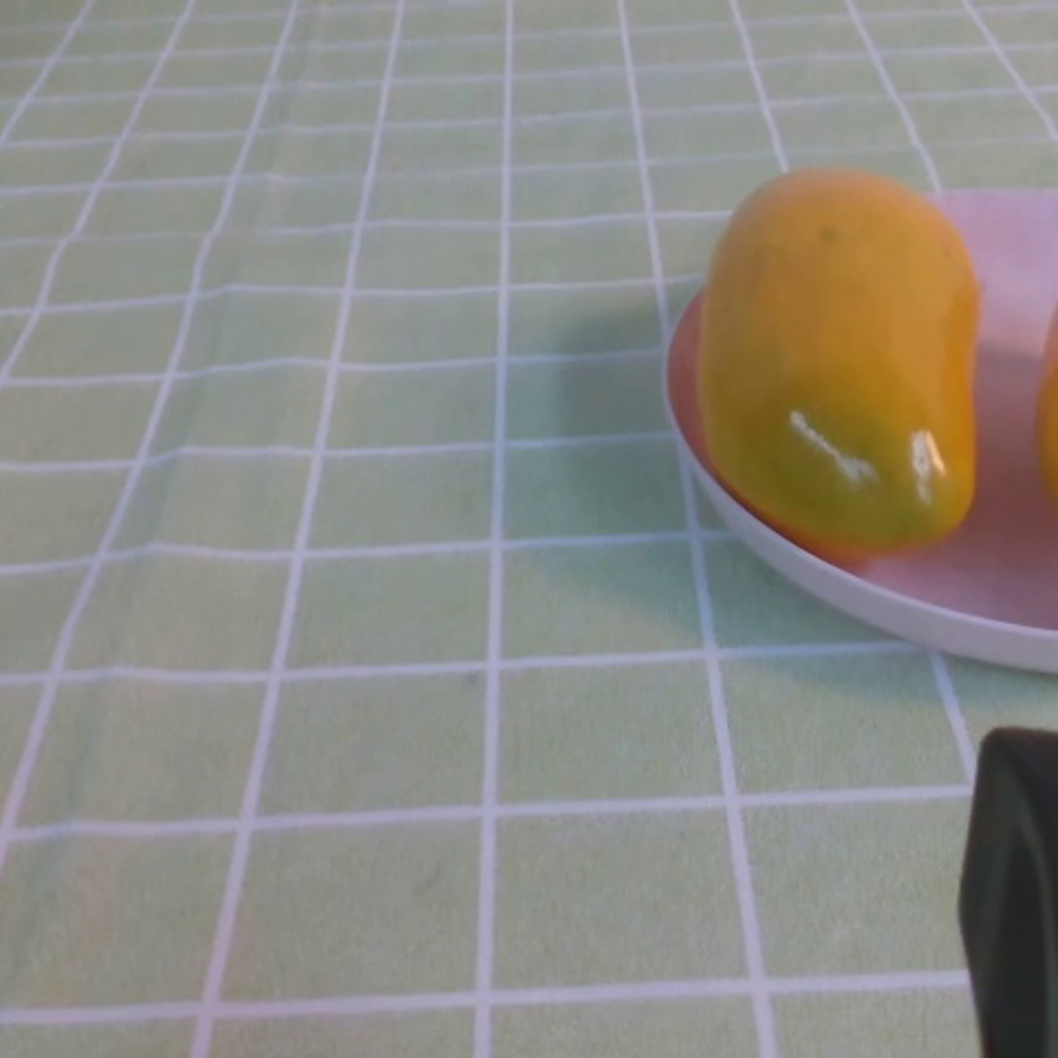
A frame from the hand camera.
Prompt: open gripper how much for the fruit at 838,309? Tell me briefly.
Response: roughly 6.0 cm

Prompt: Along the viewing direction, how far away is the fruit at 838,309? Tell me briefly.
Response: Somewhere near 28.9 cm.

